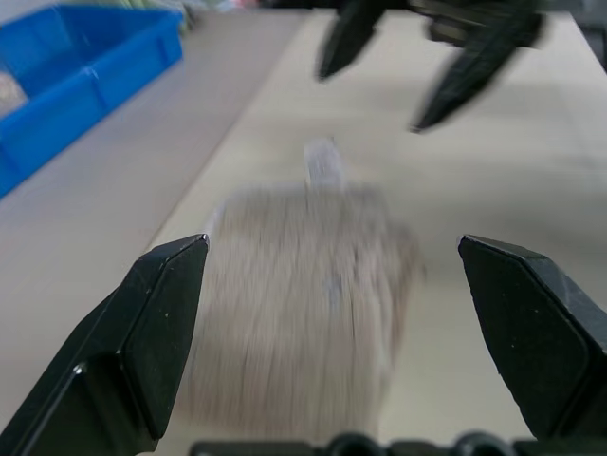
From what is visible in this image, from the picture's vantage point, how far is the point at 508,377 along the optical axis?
0.080 metres

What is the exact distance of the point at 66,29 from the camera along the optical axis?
0.556m

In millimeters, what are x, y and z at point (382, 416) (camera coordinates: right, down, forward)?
(38, 90, 178)

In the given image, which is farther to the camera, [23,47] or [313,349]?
[23,47]

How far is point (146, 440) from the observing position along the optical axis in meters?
0.069

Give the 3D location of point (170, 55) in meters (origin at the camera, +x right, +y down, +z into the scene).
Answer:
(-0.174, -0.228, 0.490)

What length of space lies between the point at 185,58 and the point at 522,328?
55.8cm

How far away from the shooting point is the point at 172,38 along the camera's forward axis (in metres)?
0.483

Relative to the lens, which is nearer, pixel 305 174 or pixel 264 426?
pixel 264 426

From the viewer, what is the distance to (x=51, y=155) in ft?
1.198

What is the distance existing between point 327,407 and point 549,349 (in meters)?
0.135

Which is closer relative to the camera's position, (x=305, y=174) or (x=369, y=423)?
(x=369, y=423)

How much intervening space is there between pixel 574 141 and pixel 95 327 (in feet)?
1.295

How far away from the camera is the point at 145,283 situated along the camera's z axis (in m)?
0.069

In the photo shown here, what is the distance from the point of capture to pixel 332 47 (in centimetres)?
20.7

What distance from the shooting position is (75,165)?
14.19 inches

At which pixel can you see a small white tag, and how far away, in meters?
[322, 162], 0.325 meters
